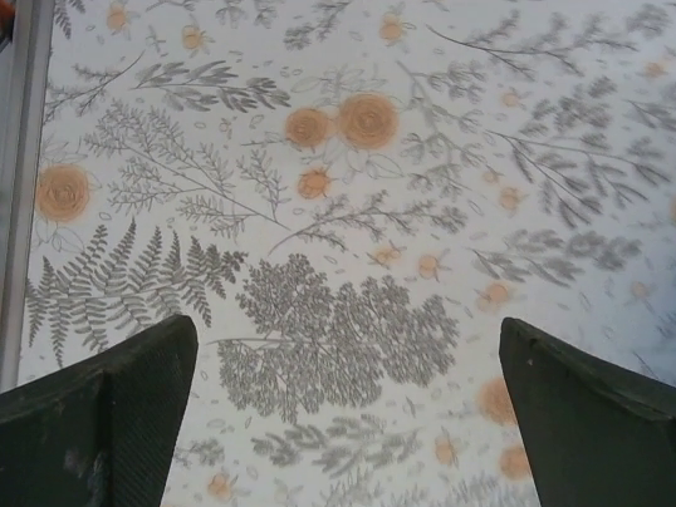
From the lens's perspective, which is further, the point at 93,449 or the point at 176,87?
the point at 176,87

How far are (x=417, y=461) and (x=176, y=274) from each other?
0.654 feet

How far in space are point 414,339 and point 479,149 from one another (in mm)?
133

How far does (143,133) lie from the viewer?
34.3cm

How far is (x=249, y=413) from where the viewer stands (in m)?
0.318

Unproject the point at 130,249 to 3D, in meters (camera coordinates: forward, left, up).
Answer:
(0.335, 0.141, 0.003)

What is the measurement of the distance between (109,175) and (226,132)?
8.7 centimetres

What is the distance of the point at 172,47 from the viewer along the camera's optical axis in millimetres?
349

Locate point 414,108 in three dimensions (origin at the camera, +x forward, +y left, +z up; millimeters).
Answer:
(333, -51, 98)

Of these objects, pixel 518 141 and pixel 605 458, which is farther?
pixel 518 141

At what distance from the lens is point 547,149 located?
12.78 inches

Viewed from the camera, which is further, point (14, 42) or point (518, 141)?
point (14, 42)

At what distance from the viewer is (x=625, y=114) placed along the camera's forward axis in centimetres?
32.4

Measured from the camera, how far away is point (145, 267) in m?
0.333

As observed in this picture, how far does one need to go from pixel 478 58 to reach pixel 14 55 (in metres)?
0.358

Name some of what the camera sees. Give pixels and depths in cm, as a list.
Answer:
- metal rail (20, 151): 36.7 cm

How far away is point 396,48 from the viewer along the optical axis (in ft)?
1.111

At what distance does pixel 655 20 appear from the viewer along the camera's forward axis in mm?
329
